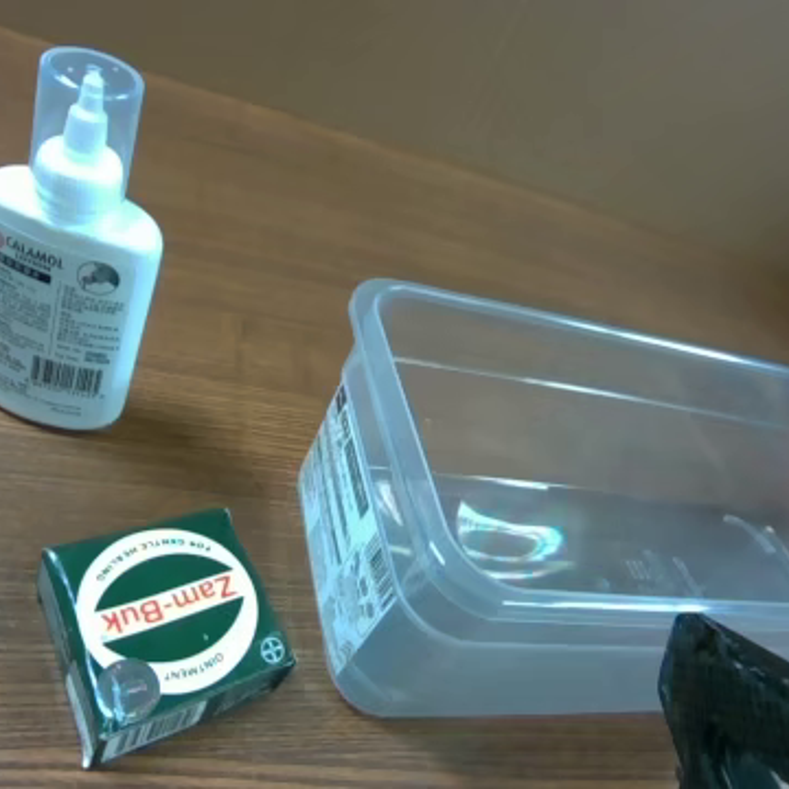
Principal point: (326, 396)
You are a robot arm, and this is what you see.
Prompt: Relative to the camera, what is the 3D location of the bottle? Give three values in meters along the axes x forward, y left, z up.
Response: (0.225, 0.082, 0.048)

